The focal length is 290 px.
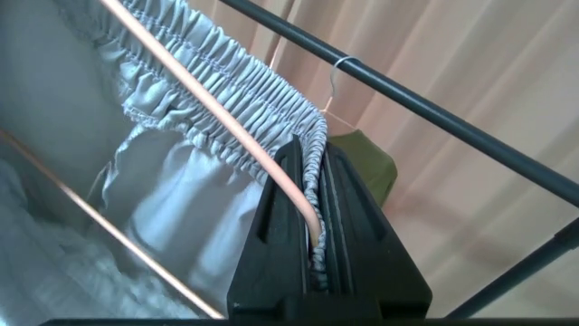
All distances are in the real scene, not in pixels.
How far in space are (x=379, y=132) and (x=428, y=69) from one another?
18.3cm

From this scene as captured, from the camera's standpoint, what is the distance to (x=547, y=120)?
1.888 ft

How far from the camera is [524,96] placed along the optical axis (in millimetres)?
576

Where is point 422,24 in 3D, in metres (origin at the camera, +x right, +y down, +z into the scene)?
(0.278, -0.287, 0.602)

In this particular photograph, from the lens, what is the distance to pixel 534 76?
55.7cm

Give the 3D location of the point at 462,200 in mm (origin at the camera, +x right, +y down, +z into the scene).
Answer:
(432, 92, 719)

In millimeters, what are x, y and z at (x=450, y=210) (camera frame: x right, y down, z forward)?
(416, 121, 746)

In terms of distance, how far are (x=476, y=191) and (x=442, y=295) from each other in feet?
1.317

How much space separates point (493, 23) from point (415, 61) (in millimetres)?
148

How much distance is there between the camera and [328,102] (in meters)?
0.740

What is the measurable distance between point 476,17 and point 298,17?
36.8 centimetres

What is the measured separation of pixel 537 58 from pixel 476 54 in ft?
0.332

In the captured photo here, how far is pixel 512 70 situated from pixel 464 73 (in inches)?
3.20

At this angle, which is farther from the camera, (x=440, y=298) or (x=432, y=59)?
(x=440, y=298)

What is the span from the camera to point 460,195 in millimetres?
717

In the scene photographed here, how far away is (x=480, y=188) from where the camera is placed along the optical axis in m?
0.684

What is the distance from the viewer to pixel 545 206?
0.670 metres

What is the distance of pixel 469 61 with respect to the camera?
23.26 inches

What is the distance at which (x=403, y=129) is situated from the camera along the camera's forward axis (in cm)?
71.2

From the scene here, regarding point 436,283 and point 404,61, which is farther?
point 436,283

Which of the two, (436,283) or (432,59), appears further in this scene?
(436,283)
